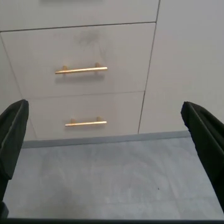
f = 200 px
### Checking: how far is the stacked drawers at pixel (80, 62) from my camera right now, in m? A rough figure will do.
0.64

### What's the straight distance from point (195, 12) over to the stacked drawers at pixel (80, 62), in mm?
354

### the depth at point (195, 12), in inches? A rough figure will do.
23

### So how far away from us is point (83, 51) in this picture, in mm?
609

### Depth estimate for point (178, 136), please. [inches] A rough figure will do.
39

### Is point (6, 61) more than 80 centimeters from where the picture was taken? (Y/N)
N

